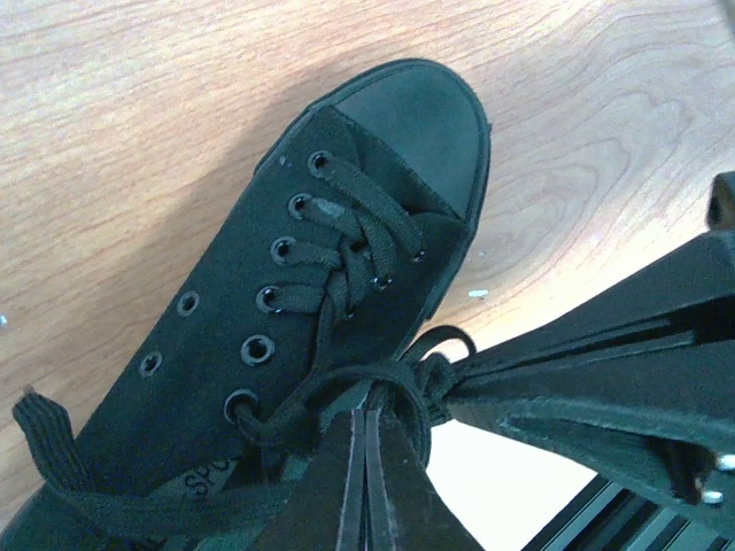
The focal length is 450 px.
Query: Relative to the camera, is the surface at (224, 462) nearer than the surface at (208, 184)? Return a boolean.
Result: True
Query: Is it the case that the surface at (64, 126) is closer to the camera than the surface at (674, 369)? Return a boolean.
Result: False
Query: Are the camera and the surface at (241, 333) separated by more than 0.2m? Return a boolean.
Result: False
Query: Please tell me whether the surface at (335, 70) or the surface at (485, 352) is farther from the camera. Use a full sentence.
Result: Of the surface at (335, 70) and the surface at (485, 352), the more remote from the camera is the surface at (335, 70).
Query: Tell me the distance between the surface at (224, 462) and the surface at (485, 352). Answer in meters. Use a full sentence.
Result: The distance separating the surface at (224, 462) and the surface at (485, 352) is roughly 0.077m.
